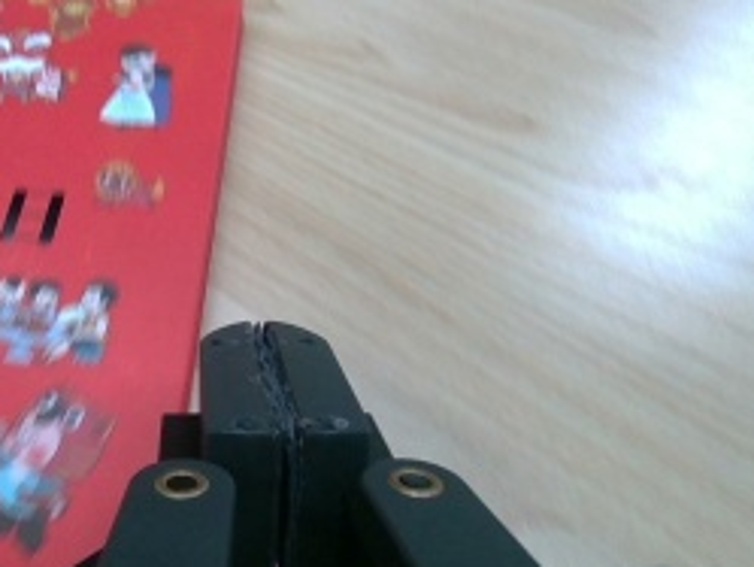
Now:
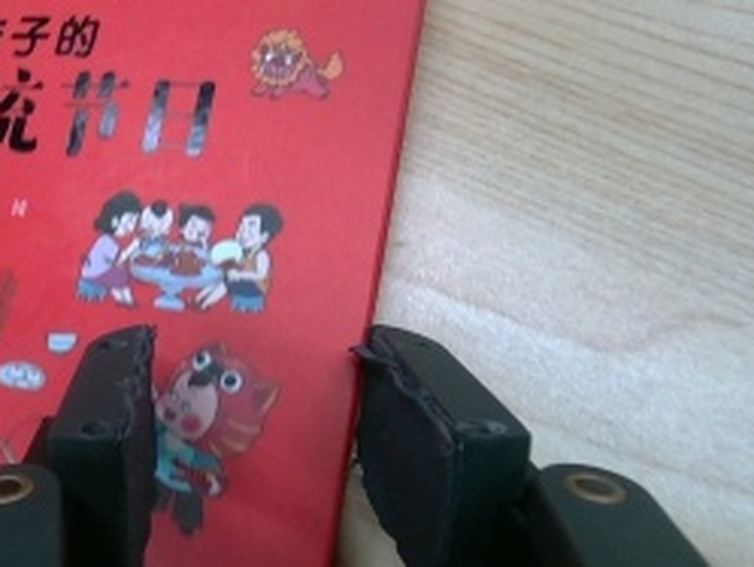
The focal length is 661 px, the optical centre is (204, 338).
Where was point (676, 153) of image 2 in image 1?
[530, 385]
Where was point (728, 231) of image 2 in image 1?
[565, 452]
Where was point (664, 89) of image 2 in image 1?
[522, 337]
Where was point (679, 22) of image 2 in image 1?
[532, 293]
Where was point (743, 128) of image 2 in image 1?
[574, 377]
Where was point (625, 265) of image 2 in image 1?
[491, 465]
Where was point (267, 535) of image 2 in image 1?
out of view
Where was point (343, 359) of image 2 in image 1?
moved
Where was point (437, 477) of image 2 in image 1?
on the gripper
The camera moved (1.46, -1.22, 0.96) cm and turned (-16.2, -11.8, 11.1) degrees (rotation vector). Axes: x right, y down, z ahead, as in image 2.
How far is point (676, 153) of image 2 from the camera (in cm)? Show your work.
Match in image 1: (530, 385)
Lens distortion: small
Corrected for the turn = (530, 385) rotated by (16.2, 11.8, -11.1) degrees = (722, 98)
Parallax in y = 98 − 153 = -55 px
Pixels from centre = 98 − 338 = -240 px
Depth = (focal length × move down − pixels from centre × move ahead) ÷ parallax = (661 × (-1.22) − (-240) × 0.96) ÷ (-55) = (-806.42 − (-230.4)) ÷ (-55) = -576.02 ÷ (-55) = 10.5 cm
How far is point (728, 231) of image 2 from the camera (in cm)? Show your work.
Match in image 1: (565, 452)
Lens distortion: small
Corrected for the turn = (565, 452) rotated by (16.2, 11.8, -11.1) degrees = (770, 169)
Parallax in y = 169 − 231 = -62 px
Pixels from centre = 169 − 338 = -169 px
Depth = (focal length × move down − pixels from centre × move ahead) ÷ parallax = (661 × (-1.22) − (-169) × 0.96) ÷ (-62) = (-806.42 − (-162.24)) ÷ (-62) = -644.18 ÷ (-62) = 10.4 cm
